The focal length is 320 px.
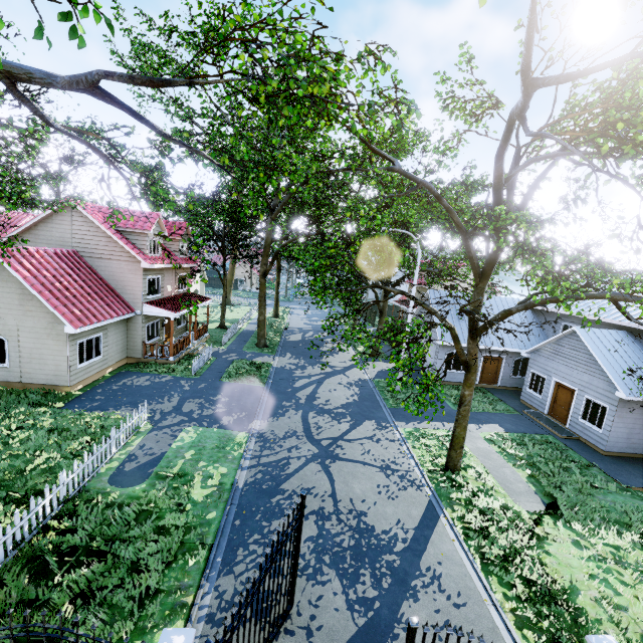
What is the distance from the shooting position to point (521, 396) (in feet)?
68.8

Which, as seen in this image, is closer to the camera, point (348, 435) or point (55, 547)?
point (55, 547)

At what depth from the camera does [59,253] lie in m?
17.5

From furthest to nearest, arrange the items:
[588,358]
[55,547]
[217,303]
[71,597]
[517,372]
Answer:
[217,303], [517,372], [588,358], [55,547], [71,597]

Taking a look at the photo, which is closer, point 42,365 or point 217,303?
point 42,365

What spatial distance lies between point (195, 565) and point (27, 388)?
1348 centimetres

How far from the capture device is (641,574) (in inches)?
348

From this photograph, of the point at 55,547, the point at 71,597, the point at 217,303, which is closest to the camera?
the point at 71,597

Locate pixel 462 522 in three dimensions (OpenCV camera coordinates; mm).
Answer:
(4555, 6501, 10375)

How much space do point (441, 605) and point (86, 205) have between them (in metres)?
24.5

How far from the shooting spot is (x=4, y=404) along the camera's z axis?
13445 millimetres

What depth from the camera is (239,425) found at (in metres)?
14.7

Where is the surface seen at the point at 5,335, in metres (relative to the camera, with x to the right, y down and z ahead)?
(-14.61, 0.63, 14.87)

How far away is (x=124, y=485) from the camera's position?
10258 mm

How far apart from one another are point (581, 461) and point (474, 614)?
10.6m

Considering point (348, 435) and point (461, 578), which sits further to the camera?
point (348, 435)

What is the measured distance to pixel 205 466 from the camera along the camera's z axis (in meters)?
11.6

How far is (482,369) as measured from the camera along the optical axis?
75.3 ft

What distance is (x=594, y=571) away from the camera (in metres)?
8.80

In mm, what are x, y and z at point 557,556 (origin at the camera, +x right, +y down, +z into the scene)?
(6779, 6750, 9250)

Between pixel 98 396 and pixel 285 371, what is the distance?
35.9 ft

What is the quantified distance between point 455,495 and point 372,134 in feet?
38.6

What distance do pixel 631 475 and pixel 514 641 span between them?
11.2 metres
